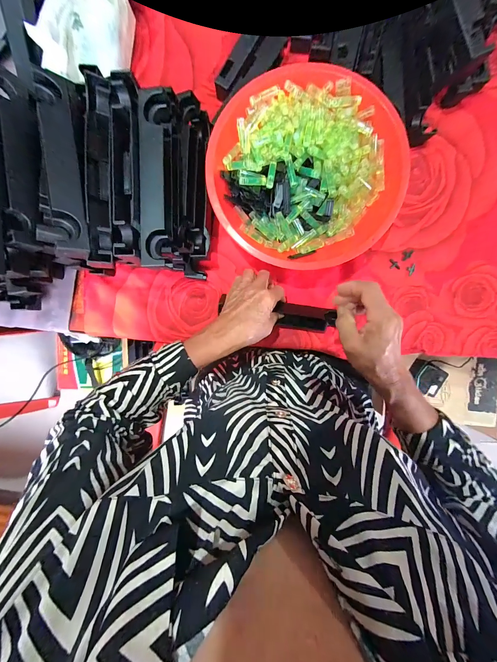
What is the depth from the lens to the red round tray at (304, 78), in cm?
35.7
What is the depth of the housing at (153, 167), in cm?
29.6
